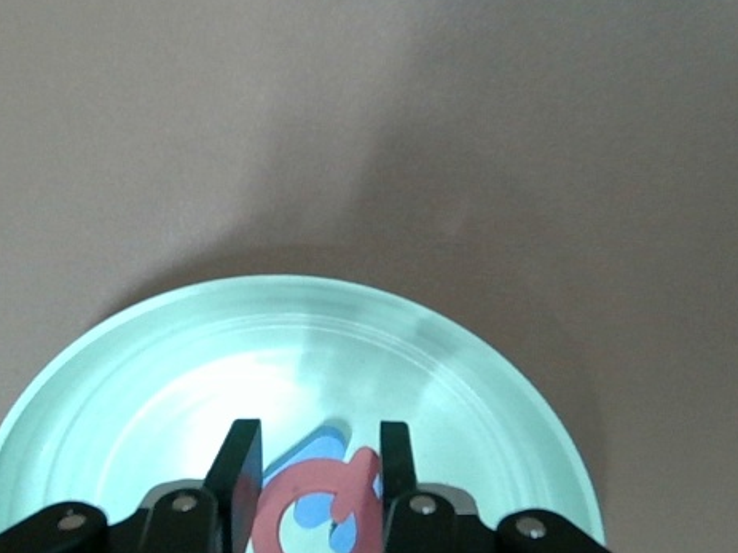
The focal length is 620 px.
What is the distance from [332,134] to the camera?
0.647 ft

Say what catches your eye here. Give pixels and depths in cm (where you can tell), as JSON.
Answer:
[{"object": "red-pink letter", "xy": [314, 541], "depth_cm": 21.7}, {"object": "blue letter", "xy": [317, 453]}]

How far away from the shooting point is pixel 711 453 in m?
0.220

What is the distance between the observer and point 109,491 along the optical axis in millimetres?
213

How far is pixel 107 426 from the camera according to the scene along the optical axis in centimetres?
20.7

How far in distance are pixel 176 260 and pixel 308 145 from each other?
0.191ft

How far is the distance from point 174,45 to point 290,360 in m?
0.108

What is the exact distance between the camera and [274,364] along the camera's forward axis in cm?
20.5

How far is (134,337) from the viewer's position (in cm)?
18.6

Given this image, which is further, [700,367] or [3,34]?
[700,367]

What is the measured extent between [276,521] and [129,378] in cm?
8.0

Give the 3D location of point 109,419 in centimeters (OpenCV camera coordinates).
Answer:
(-8.7, 4.8, 20.6)

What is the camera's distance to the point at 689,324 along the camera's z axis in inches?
8.30

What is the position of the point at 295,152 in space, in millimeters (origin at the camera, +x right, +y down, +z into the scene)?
(-24, -40, 198)

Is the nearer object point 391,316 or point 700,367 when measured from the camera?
point 391,316

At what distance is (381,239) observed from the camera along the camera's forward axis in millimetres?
203

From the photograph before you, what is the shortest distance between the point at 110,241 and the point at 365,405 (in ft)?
0.330

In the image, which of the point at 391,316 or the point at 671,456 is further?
the point at 671,456
